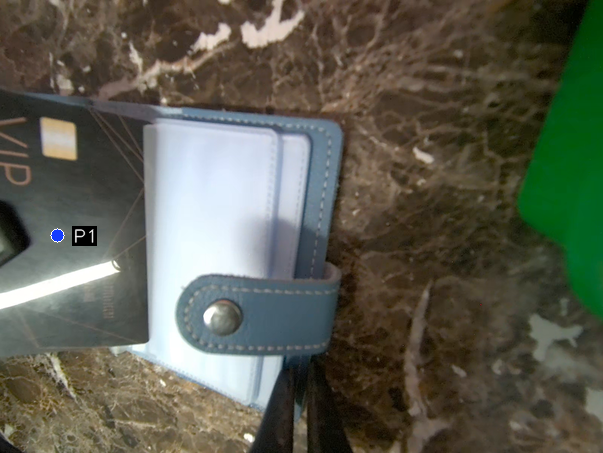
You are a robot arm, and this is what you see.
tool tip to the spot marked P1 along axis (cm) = 1.9
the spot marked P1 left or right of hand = left
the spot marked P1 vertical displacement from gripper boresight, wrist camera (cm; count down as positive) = -4.8
